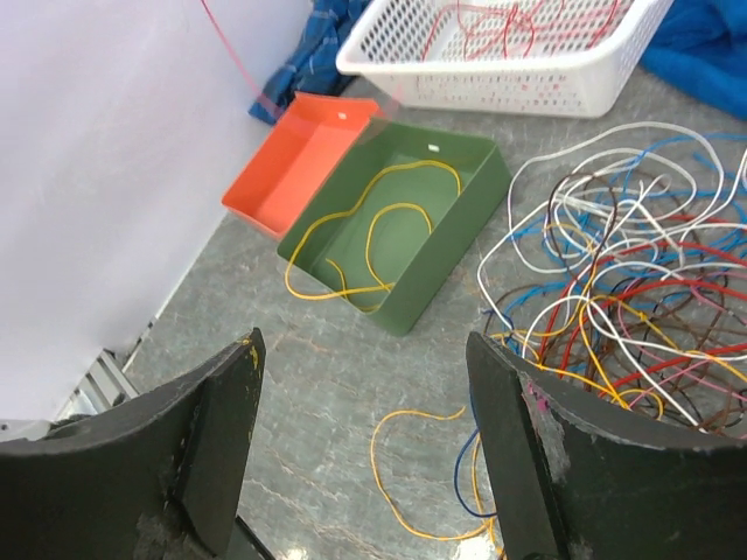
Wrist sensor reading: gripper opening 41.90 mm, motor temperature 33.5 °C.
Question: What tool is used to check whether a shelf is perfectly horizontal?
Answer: A spirit level

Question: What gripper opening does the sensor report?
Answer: The sensor reports a gripper opening of 41.90 mm.

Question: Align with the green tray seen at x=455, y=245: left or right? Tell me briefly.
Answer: right

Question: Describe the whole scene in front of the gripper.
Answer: Two dark gripper fingers reach over a grey surface with a large tangle of white, blue, red, yellow and brown cables or cords on the right. A green container with a yellow cord in it sits next to an orange one, and a white basket holding red cords is at the top. Blue fabric is visible near the top edge, and there is a pale white surface on the left.

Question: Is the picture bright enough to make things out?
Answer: Yes, the scene is well lit and the main objects are easy to see.

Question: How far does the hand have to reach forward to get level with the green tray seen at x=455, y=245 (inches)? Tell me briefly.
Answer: The green tray seen at x=455, y=245 is 8.8 inches ahead.

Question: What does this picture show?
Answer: It shows a robot gripper above a grey surface with a pile of tangled colourful cords and several containers, including a green one holding a yellow cord.

